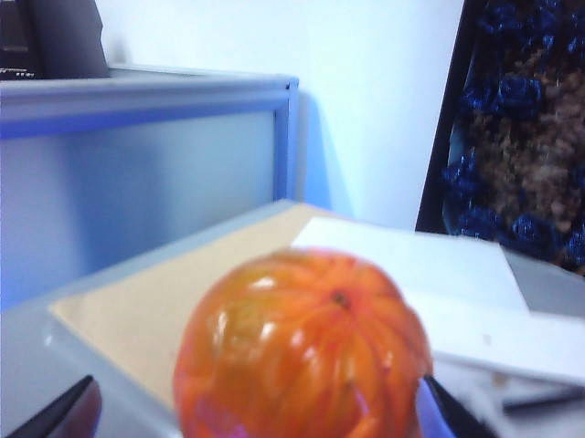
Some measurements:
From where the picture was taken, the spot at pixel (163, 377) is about 177 mm away.
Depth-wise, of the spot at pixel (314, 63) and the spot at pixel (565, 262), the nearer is the spot at pixel (565, 262).
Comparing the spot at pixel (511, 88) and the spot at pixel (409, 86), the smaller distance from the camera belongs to the spot at pixel (511, 88).
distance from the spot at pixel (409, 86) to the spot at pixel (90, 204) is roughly 476 mm
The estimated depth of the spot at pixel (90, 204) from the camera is 469 mm.
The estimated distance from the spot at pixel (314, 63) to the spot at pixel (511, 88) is 347 mm.
